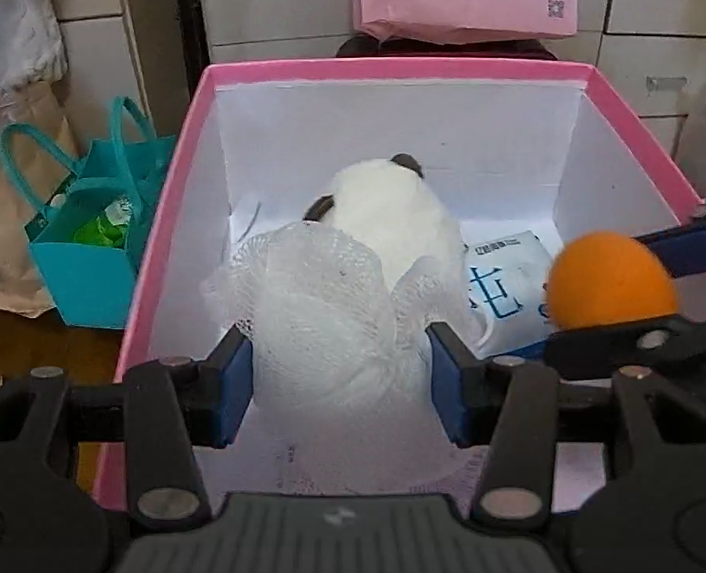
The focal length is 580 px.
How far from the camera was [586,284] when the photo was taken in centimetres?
17.3

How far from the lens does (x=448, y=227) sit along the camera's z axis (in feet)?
0.79

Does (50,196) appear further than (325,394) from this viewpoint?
Yes

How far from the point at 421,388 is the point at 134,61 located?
106.1 centimetres

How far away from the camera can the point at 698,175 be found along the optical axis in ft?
3.53

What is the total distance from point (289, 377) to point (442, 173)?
0.706ft

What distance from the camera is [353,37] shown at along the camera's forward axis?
2.918 feet

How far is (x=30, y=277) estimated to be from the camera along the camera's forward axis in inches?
34.71

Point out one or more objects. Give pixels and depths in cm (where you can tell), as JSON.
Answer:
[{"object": "white panda plush", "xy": [400, 205], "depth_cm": 23.3}, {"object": "tissue pack", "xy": [510, 278], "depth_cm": 29.2}, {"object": "white mesh bath puff", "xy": [329, 318]}, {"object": "pink box", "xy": [400, 70], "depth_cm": 27.5}]

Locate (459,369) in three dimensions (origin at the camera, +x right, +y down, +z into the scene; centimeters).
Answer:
(2.2, 1.7, 11.7)

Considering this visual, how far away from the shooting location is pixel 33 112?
0.86m

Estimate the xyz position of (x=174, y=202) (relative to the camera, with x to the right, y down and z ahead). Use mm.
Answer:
(-66, -30, 208)

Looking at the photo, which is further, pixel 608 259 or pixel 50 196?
pixel 50 196

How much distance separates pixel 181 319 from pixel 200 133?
0.302 ft

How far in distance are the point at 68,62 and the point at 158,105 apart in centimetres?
21.2

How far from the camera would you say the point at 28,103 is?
86.1 centimetres

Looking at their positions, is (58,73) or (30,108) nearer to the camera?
(30,108)

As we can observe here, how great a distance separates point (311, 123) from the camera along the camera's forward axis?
11.55 inches
